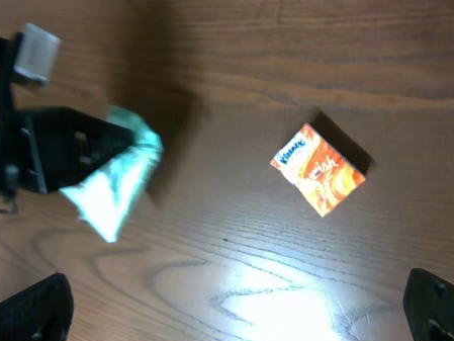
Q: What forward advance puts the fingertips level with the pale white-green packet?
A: 24.3 centimetres
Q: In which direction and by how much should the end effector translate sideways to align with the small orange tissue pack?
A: right 6.9 centimetres
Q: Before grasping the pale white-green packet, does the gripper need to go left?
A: yes
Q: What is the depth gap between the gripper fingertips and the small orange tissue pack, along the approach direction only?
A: 20.4 centimetres
